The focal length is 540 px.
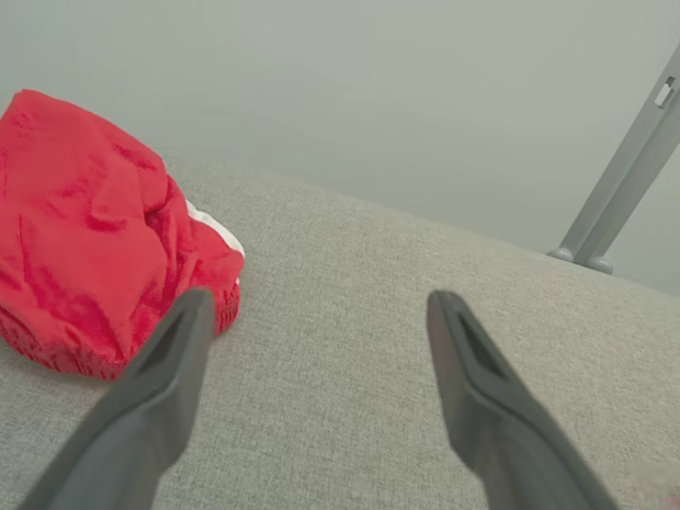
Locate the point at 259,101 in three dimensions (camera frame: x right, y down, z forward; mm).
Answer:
(-114, -217, 754)

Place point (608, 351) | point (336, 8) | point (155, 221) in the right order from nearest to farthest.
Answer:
point (155, 221) < point (608, 351) < point (336, 8)

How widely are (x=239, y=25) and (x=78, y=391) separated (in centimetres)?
59.8

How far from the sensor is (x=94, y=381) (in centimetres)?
23.9

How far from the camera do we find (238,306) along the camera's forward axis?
305 millimetres

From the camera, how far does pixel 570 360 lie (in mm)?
345

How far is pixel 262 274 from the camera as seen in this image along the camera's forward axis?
1.099ft

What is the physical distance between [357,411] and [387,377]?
32mm

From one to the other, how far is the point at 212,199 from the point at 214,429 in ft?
0.70

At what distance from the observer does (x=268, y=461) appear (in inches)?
9.06

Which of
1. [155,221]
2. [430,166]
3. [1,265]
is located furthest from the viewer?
[430,166]

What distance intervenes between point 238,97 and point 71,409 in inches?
23.80

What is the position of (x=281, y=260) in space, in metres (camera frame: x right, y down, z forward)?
(-0.039, 0.003, 0.352)

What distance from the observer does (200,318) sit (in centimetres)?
9.4

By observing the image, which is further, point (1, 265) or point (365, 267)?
point (365, 267)

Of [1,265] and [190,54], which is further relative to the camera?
[190,54]

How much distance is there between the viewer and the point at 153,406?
0.07 metres

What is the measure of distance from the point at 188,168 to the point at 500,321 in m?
0.28

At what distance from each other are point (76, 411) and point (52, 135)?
16.4 cm

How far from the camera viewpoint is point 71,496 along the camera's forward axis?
0.202 feet

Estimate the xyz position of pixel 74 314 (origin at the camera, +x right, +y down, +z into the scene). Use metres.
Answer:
(-0.117, 0.026, 0.226)

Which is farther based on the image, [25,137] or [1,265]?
[25,137]

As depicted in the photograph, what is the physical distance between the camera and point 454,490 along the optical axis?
0.794ft
